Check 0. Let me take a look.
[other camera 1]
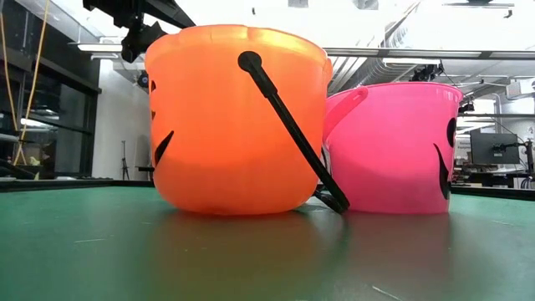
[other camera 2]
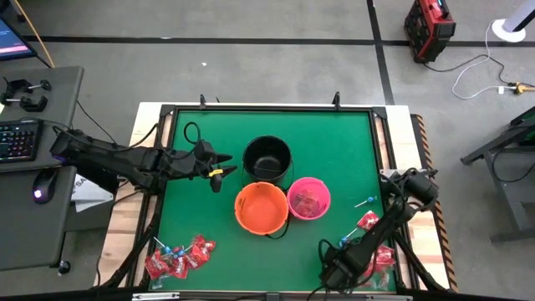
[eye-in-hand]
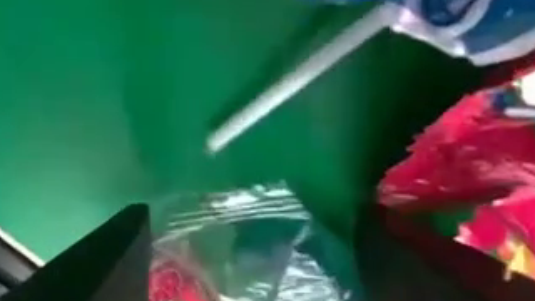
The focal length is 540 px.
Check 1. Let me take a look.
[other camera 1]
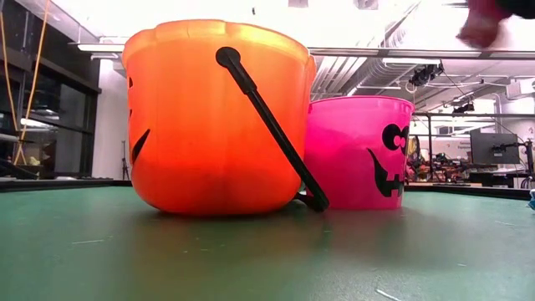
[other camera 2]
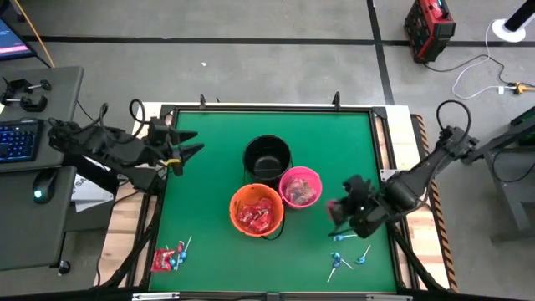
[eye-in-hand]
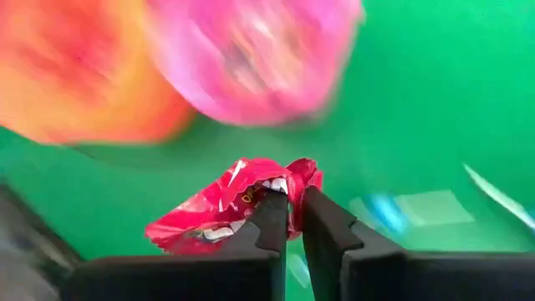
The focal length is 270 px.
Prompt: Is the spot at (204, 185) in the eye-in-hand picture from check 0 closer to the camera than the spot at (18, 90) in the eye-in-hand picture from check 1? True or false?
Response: true

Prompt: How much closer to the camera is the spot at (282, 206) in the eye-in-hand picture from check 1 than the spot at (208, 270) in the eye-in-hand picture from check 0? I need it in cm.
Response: 2.9 cm

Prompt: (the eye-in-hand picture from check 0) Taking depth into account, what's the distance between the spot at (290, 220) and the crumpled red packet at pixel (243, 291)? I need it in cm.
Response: 1.8 cm

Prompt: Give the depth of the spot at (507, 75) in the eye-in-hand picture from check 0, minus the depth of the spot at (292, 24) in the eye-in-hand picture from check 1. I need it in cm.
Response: -12.7 cm

